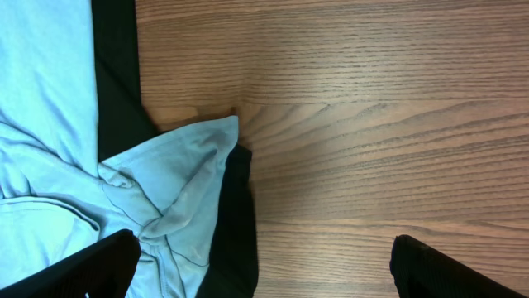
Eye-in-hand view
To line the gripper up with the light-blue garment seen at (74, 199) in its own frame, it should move 7.9 in to the left and 3.9 in down.
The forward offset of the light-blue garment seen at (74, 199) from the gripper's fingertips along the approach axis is 6.3 in.
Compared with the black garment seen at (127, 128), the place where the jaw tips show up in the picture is lower.
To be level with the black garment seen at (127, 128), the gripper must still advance 7.0 in.
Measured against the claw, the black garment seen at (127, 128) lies left.
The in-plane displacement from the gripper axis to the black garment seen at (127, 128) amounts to 5.4 in to the left and 1.0 in down.
